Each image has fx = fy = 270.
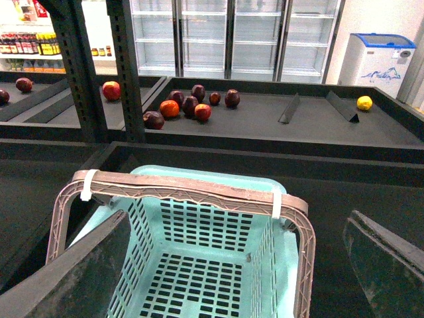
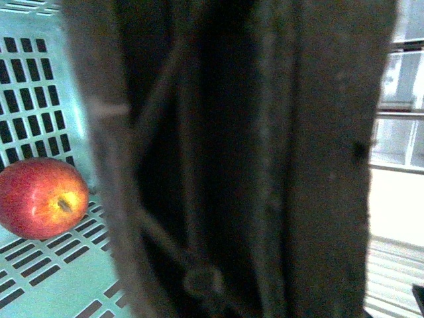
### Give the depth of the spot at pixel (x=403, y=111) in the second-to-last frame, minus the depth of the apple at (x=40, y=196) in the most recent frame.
39.7 inches.

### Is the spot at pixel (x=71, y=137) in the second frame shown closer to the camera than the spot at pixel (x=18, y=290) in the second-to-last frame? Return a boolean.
False

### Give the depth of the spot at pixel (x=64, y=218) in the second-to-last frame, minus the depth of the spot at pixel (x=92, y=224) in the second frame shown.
2.1 inches.

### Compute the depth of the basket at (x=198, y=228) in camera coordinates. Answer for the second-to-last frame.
Around 22.0 inches.

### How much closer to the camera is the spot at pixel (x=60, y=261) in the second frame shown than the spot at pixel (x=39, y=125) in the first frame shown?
29.1 inches.

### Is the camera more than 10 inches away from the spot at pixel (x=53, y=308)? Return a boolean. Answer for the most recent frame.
False

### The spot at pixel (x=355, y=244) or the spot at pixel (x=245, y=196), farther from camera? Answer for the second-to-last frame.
The spot at pixel (x=245, y=196).

